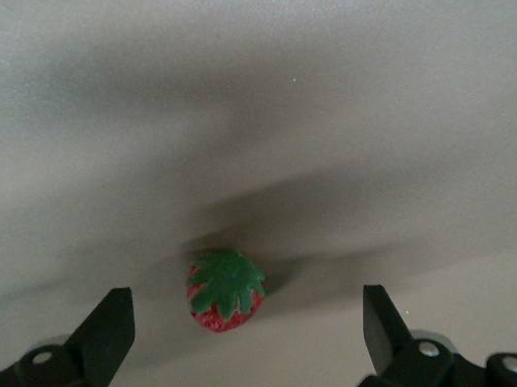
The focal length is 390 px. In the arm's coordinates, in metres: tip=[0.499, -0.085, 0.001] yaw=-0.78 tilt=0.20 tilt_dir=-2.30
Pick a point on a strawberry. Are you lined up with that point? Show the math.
Strawberry: at (226, 293)
Going straight down, the gripper lands at: (248, 293)
Offset right in the picture ≈ -0.008 m
Offset up in the picture ≈ 0.009 m
Picture right, in the arm's axes = (cos(yaw), sin(yaw)) = (cos(-0.78), sin(-0.78)) = (0.711, -0.703)
Picture up, in the arm's axes = (-sin(yaw), cos(yaw)) = (0.703, 0.711)
Move = offset right · picture right + offset up · picture up = -0.008 · (0.711, -0.703) + 0.009 · (0.703, 0.711) = (0.001, 0.012) m
New position = tip + move = (0.499, -0.085) + (0.001, 0.012) = (0.500, -0.073) m
Distance to move = √(0.001² + 0.012²) = 0.012 m
Lined up (within 0.02 m)? 0.012 < 0.02, so yes
